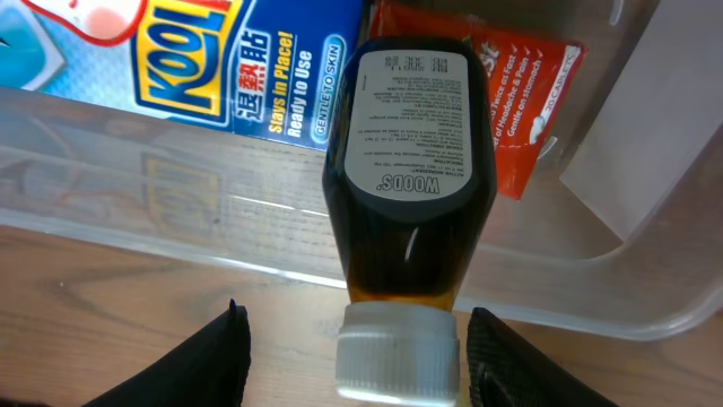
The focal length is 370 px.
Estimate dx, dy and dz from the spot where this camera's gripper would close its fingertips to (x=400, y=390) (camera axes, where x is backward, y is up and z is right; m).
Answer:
(0.014, -0.007, 0.010)

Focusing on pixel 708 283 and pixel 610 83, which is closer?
pixel 708 283

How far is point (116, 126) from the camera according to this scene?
0.171 metres

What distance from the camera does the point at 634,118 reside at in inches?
6.17

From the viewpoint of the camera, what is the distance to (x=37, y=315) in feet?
0.920

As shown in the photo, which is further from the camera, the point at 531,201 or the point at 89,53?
the point at 531,201

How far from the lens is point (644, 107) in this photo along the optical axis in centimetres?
15.2

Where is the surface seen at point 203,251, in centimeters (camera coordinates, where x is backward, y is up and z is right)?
(-24.2, -3.3, -10.2)

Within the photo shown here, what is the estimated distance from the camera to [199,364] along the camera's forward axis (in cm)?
7.0

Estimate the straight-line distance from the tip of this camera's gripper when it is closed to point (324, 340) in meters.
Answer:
0.203

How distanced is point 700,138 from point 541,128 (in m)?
0.051

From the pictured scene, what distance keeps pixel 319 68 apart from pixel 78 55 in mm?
102

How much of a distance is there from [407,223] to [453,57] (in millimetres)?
60

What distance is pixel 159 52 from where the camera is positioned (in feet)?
0.492

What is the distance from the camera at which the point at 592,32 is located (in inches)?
6.60

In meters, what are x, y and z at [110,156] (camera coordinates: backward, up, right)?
(-0.177, 0.022, -0.121)

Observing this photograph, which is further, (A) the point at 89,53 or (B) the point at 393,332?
(A) the point at 89,53

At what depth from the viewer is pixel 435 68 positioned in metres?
0.116

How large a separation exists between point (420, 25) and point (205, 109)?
9.7 centimetres

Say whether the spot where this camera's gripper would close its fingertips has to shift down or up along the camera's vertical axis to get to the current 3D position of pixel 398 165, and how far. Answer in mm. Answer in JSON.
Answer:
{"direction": "up", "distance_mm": 45}

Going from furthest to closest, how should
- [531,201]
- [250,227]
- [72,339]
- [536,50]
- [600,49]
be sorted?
1. [72,339]
2. [250,227]
3. [531,201]
4. [600,49]
5. [536,50]

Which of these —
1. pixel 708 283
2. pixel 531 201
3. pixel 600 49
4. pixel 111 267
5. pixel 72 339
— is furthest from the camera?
pixel 72 339

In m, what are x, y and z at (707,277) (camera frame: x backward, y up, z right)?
(-0.118, -0.025, 0.114)

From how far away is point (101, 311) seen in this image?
275 millimetres

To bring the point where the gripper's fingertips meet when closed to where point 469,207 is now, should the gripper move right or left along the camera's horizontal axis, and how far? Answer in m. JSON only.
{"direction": "right", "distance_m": 0.030}

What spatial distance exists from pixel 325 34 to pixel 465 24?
5.4 cm

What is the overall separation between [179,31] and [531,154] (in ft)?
0.514
